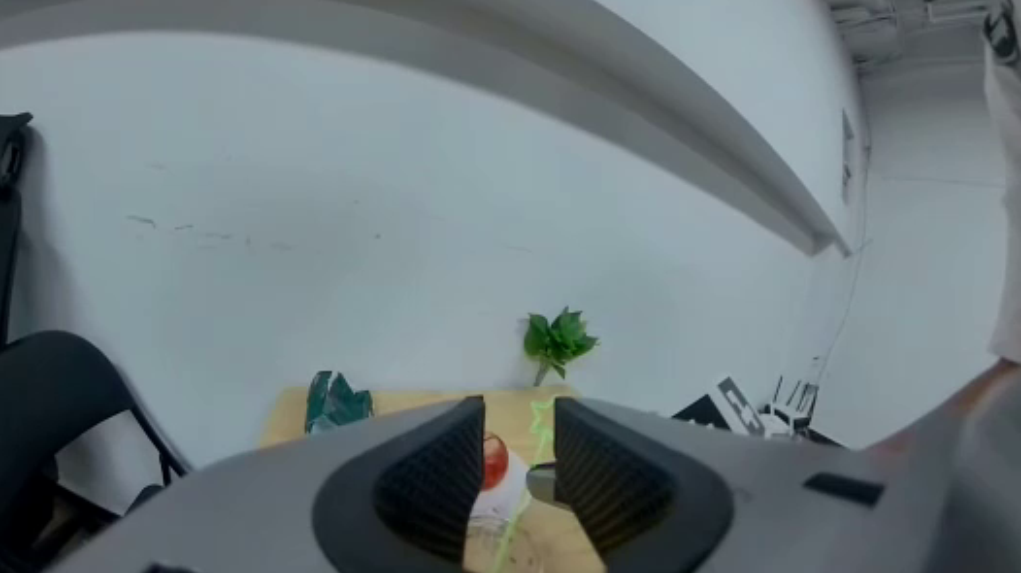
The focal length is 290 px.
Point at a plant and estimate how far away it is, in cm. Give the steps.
Position in the image: (556, 342)
Edges: (527, 352), (587, 335)
Size in pixels = √((587 − 527)² + (352 − 335)²) = 62 px
Physical size ≈ 14.6 cm
Depth = focal length × physical size ÷ size in pixels = 290 × 14.6 ÷ 62 = 68.3 cm
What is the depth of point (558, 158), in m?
0.602
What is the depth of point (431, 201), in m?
0.515
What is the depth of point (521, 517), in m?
0.312
